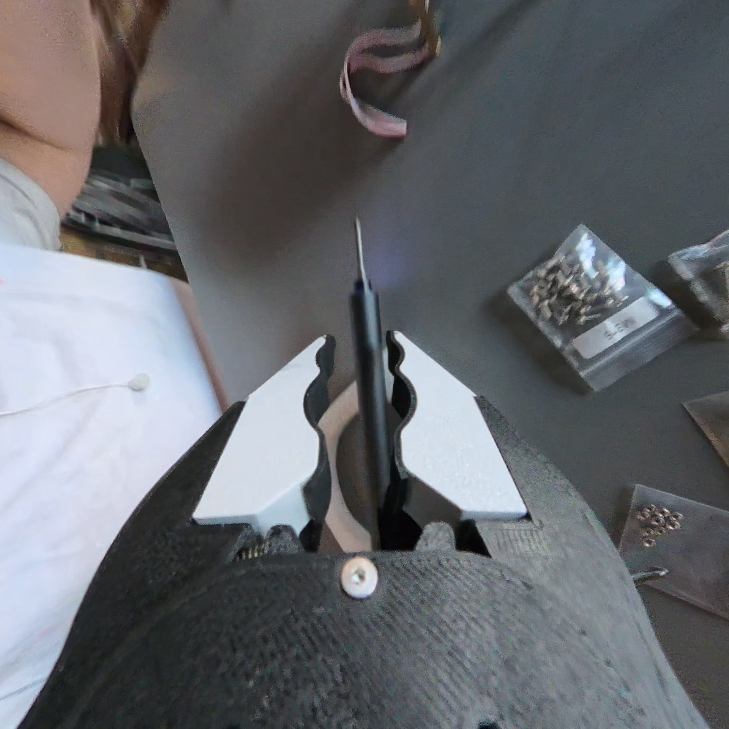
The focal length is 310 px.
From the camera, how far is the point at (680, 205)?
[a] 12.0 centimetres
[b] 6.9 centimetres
[a]
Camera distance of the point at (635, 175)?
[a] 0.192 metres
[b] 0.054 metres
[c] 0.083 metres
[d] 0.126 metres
[d]
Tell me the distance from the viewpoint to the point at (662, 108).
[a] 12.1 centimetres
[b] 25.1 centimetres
[a]
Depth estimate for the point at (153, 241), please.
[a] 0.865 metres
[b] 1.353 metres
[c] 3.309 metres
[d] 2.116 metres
[b]
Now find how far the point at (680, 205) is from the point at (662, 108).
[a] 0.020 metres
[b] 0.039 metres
[b]
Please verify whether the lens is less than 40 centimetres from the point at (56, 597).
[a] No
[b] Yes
[b]
